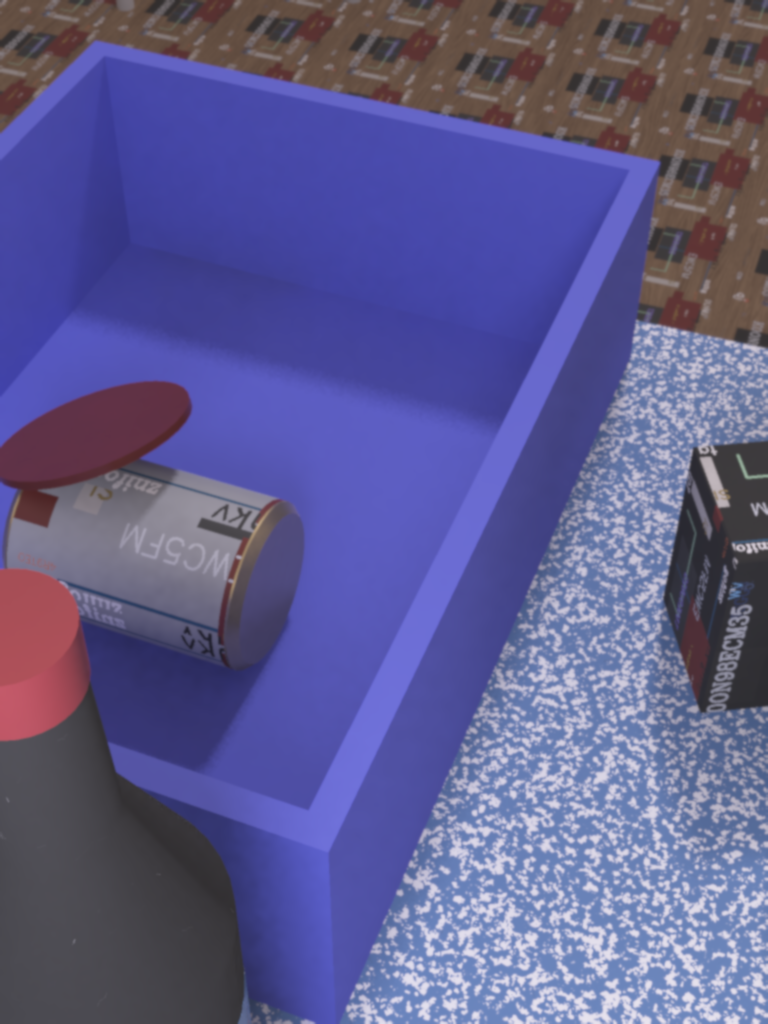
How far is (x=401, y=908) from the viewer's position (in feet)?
1.963

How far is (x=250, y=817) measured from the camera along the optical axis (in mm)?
486

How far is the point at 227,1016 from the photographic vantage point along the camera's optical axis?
15.52 inches

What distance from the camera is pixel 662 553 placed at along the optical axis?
726 mm

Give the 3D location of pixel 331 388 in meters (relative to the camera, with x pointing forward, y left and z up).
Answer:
(0.800, 0.027, 0.063)

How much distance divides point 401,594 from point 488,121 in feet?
5.870

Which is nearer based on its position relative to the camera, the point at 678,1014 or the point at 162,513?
the point at 678,1014

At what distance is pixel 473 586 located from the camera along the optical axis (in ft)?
1.912

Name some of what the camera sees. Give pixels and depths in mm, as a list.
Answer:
- can (166,558): 630 mm

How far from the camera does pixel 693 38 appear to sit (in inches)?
100.16

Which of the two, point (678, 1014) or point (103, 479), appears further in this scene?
point (103, 479)

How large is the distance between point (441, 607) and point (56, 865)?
0.230 m

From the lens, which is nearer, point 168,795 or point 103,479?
point 168,795

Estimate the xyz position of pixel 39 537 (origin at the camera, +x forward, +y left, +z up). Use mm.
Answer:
(645, 142, -10)

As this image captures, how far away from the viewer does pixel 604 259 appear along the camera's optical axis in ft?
2.243

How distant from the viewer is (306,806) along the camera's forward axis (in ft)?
2.055

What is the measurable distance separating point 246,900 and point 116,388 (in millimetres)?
263

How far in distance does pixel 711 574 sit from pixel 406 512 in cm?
16.6
